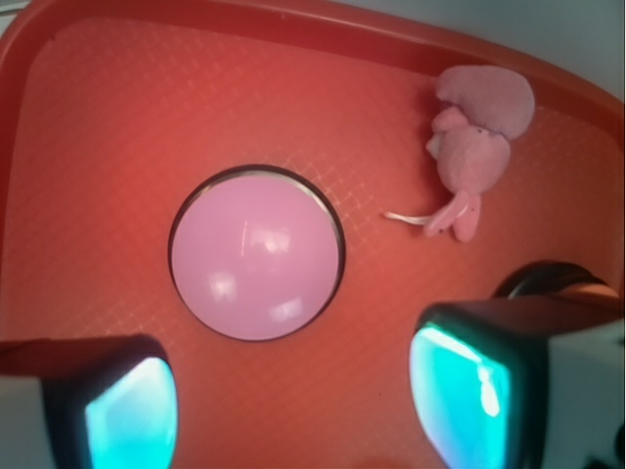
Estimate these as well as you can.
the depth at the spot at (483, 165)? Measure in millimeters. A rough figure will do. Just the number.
143
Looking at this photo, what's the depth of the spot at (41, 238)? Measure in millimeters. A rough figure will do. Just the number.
160
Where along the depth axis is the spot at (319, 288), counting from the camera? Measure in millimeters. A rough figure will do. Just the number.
139
